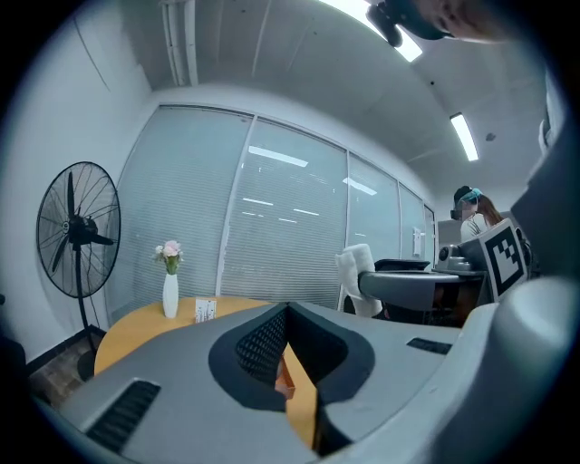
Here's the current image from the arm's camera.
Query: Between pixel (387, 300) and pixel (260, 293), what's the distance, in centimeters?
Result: Around 109.0 cm
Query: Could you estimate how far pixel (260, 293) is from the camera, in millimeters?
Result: Around 1049 mm
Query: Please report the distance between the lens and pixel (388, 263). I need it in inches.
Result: Around 22.4 in
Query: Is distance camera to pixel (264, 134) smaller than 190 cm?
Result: Yes
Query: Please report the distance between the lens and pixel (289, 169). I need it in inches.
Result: Around 49.3 in
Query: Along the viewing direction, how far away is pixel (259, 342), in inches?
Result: Around 2.6 in
